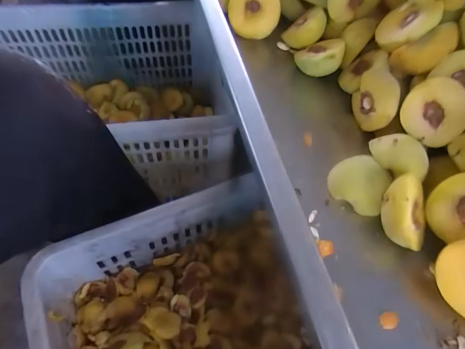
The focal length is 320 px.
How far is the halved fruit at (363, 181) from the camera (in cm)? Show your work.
Edges: (327, 176), (380, 210)
True size ≈ 5.8 cm
Size in the image = √((380 - 327)² + (210 - 176)²) = 63 px
Distance from the camera = focal length · true size / size in the image = 320 · 5.8 / 63 = 29.5 cm
